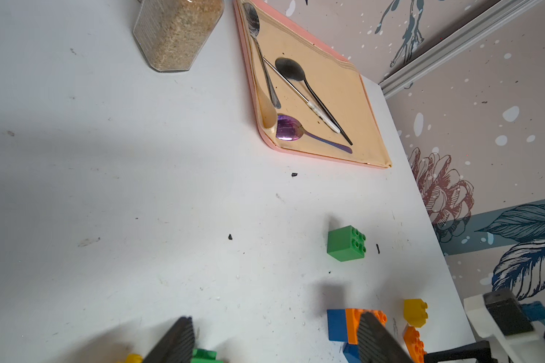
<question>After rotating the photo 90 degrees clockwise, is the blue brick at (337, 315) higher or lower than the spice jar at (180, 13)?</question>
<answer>lower</answer>
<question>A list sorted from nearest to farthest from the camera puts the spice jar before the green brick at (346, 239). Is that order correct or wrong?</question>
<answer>correct</answer>
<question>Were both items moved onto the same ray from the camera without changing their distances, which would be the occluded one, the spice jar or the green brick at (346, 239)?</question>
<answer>the green brick</answer>
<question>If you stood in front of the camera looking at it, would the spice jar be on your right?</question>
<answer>yes</answer>
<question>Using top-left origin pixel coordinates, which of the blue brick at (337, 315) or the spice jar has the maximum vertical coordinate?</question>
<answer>the blue brick</answer>
